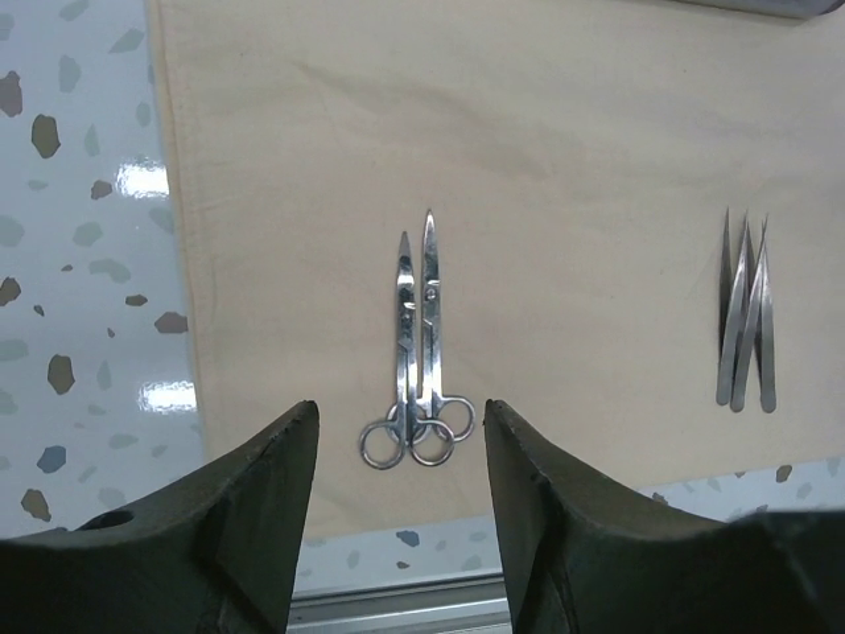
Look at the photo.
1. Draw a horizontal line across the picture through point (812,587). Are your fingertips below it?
No.
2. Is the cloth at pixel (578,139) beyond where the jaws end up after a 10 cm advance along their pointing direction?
Yes.
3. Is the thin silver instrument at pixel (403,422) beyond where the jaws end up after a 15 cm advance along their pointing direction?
No.
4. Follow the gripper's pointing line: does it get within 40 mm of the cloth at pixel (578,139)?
No.
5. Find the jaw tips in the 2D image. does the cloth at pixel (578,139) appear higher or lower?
Higher.
